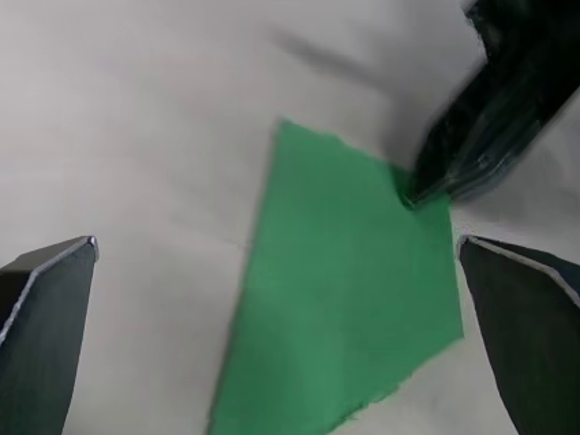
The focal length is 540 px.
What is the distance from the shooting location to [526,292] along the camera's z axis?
0.084 m

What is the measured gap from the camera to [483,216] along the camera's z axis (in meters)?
0.221

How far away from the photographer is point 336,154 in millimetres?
209

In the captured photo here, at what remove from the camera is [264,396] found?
0.148 metres

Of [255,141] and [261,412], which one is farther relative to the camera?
[255,141]

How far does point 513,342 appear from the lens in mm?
87

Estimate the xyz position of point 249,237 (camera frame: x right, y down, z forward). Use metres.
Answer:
(-0.014, 0.007, 0.174)

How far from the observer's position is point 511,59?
0.632 ft

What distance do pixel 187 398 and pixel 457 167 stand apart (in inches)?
4.82

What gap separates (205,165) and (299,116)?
0.163 ft

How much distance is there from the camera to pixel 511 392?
0.288 ft

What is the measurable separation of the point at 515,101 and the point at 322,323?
0.335 ft

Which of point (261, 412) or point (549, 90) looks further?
point (549, 90)

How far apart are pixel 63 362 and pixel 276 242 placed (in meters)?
0.102

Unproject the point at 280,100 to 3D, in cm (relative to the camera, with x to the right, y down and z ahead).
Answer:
(-0.4, -4.7, 21.5)

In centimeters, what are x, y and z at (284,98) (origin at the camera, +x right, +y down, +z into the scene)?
(-0.3, -4.7, 21.7)

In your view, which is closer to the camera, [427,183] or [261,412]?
[261,412]

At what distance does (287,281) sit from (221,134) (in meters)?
0.060

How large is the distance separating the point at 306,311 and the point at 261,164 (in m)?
0.057

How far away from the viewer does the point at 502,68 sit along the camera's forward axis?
0.642 ft

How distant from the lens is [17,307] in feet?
0.212
